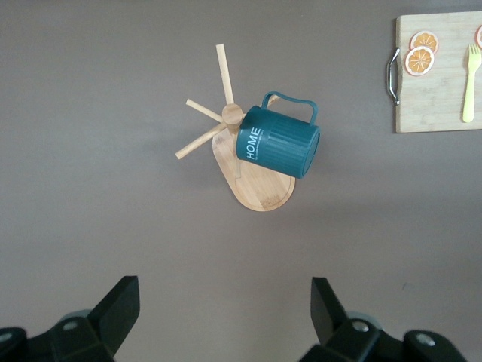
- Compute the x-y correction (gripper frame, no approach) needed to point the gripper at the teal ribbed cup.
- 5.1 centimeters to the right, then 9.8 centimeters up
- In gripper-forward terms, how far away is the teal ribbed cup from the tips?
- 22.3 centimeters
